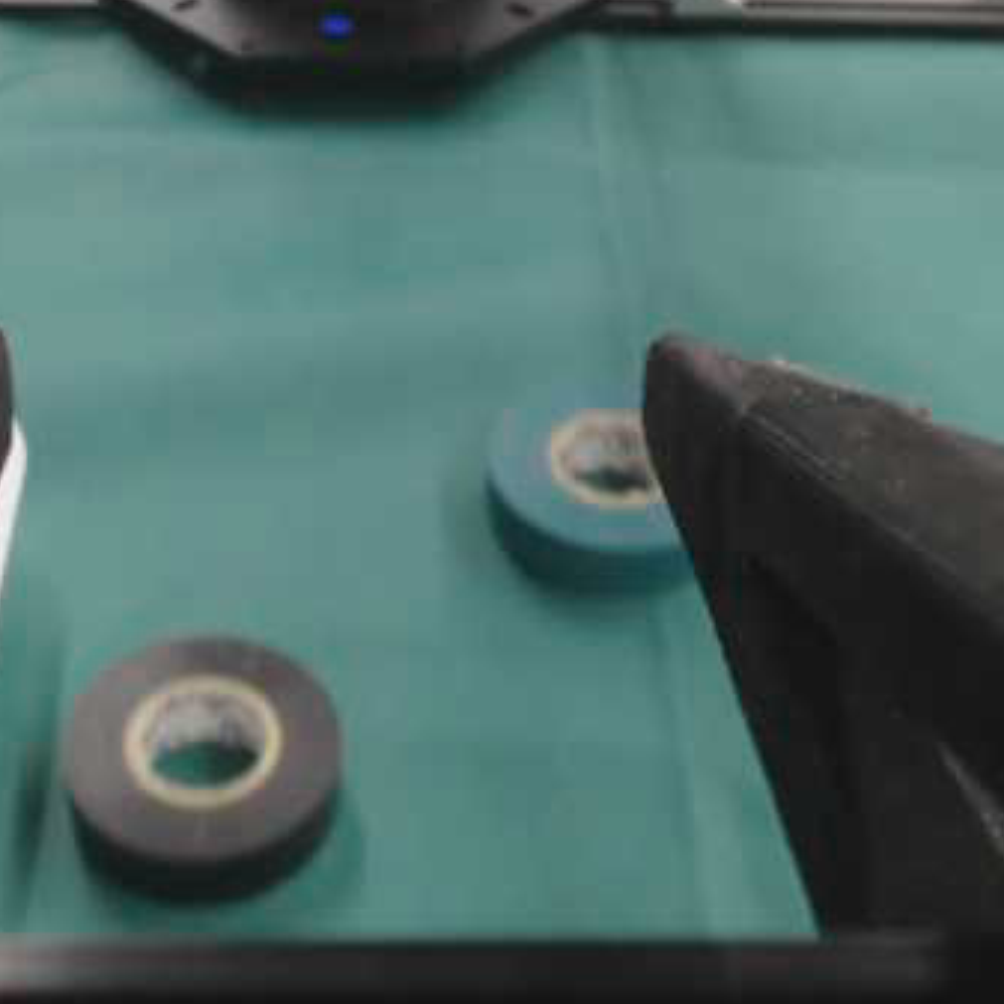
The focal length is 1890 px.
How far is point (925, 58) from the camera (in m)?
0.765
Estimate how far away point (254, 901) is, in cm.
44.7
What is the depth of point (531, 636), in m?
0.514
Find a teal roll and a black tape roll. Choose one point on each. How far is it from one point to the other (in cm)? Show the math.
Teal roll: pixel (582, 513), depth ≈ 52.8 cm
Black tape roll: pixel (186, 835), depth ≈ 43.8 cm
Offset across the image ≈ 12.2 cm
Depth offset = 52.8 − 43.8 = 9.0 cm
Total distance = √(offset across the image² + depth offset²) = √(12.2² + 9.0²) = 15.2 cm
